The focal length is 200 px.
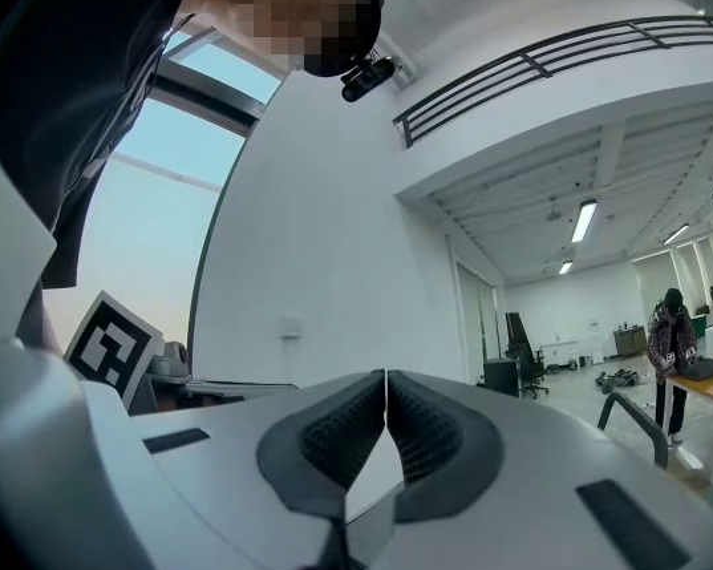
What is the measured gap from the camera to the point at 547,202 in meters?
1.704

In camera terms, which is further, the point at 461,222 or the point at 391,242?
the point at 461,222

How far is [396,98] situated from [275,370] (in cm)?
371.3

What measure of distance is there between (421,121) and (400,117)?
1.323 ft

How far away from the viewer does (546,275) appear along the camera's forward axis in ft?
13.086

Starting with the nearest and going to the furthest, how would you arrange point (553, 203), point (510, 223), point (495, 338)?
point (553, 203)
point (510, 223)
point (495, 338)

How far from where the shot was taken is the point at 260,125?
0.880 metres

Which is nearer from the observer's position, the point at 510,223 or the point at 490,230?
the point at 510,223

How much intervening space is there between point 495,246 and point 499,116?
8.507 ft

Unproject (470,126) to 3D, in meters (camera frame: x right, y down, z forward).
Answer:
(0.850, -1.237, 1.131)

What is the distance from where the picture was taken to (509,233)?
99.90 inches

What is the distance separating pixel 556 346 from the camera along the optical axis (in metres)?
3.588

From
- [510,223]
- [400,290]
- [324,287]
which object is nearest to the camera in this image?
[324,287]

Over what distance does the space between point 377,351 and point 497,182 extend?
2027mm

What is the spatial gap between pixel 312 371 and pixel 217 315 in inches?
18.09

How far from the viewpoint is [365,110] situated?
164.4 centimetres

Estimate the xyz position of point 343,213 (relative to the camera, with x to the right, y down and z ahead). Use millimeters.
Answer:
(-88, -439, 1192)

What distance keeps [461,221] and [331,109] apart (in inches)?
80.97

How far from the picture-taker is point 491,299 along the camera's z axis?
447.3 centimetres

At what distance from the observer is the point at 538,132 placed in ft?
2.579

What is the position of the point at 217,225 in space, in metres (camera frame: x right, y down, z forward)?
(-0.567, -0.230, 0.723)

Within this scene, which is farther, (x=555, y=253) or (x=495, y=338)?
(x=495, y=338)

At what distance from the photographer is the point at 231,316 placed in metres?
0.713
